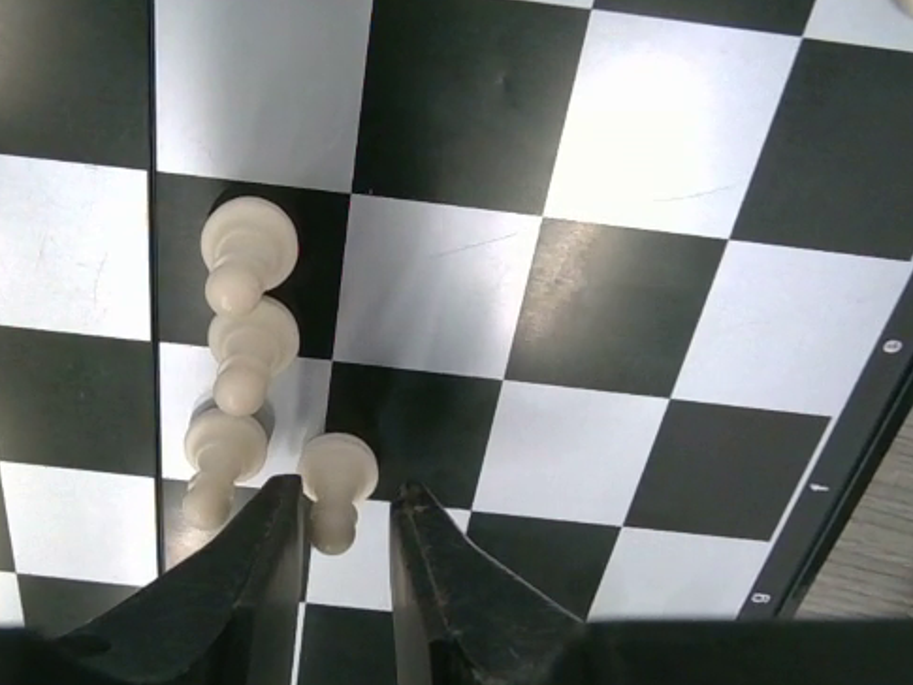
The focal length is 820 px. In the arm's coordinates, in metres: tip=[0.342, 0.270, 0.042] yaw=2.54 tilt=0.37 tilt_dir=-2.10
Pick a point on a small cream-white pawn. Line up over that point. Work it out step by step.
Small cream-white pawn: at (336, 456)
Spot straight below the gripper: (340, 490)
Error right in the picture ≈ -0.001 m
Error up in the picture ≈ 0.004 m
Picture right, in the arm's axes = (cos(yaw), sin(yaw)) = (cos(2.54), sin(2.54)) = (-0.824, 0.566)
Picture up, in the arm's axes = (-sin(yaw), cos(yaw)) = (-0.566, -0.824)
Move = error right * picture right + error up * picture up = -0.001 * (-0.824, 0.566) + 0.004 * (-0.566, -0.824) = (-0.001, -0.004) m
New position = tip + move = (0.342, 0.270) + (-0.001, -0.004) = (0.341, 0.266) m
Distance to move = sqrt((-0.001)^2 + (-0.004)^2) = 0.004 m
Lined up to begin with (within 0.02 m)? 0.004 < 0.02, so yes
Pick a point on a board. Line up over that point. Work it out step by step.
Board: at (646, 175)
Spot straight below the gripper: (340, 490)
Error right in the picture ≈ 0.049 m
Error up in the picture ≈ 0.056 m
Picture right, in the arm's axes = (cos(yaw), sin(yaw)) = (cos(2.54), sin(2.54)) = (-0.824, 0.566)
Picture up, in the arm's axes = (-sin(yaw), cos(yaw)) = (-0.566, -0.824)
Move = error right * picture right + error up * picture up = 0.049 * (-0.824, 0.566) + 0.056 * (-0.566, -0.824) = (-0.072, -0.018) m
New position = tip + move = (0.342, 0.270) + (-0.072, -0.018) = (0.270, 0.252) m
Distance to move = sqrt((-0.072)^2 + (-0.018)^2) = 0.074 m
Lined up to begin with (within 0.02 m)? 0.074 >= 0.02, so no
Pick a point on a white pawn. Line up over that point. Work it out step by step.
White pawn: at (247, 232)
Spot straight below the gripper: (340, 490)
Error right in the picture ≈ -0.014 m
Error up in the picture ≈ 0.047 m
Picture right, in the arm's axes = (cos(yaw), sin(yaw)) = (cos(2.54), sin(2.54)) = (-0.824, 0.566)
Picture up, in the arm's axes = (-sin(yaw), cos(yaw)) = (-0.566, -0.824)
Move = error right * picture right + error up * picture up = -0.014 * (-0.824, 0.566) + 0.047 * (-0.566, -0.824) = (-0.015, -0.047) m
New position = tip + move = (0.342, 0.270) + (-0.015, -0.047) = (0.327, 0.223) m
Distance to move = sqrt((-0.015)^2 + (-0.047)^2) = 0.049 m
Lined up to begin with (within 0.02 m)? 0.049 >= 0.02, so no
